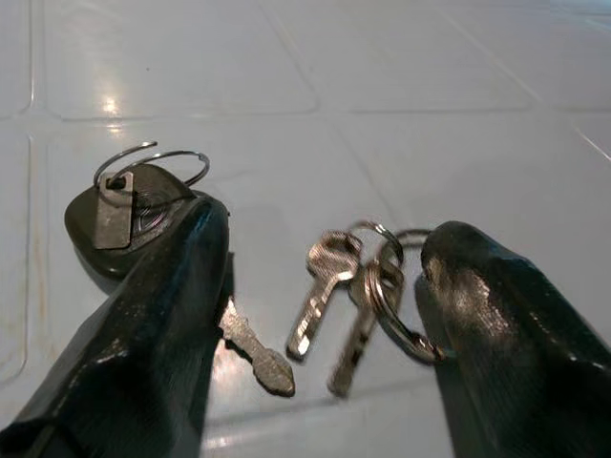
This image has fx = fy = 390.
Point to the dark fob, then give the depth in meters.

(83, 216), 0.101 m

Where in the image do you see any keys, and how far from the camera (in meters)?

(330, 259), 0.114 m

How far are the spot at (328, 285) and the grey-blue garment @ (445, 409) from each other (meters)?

Not found

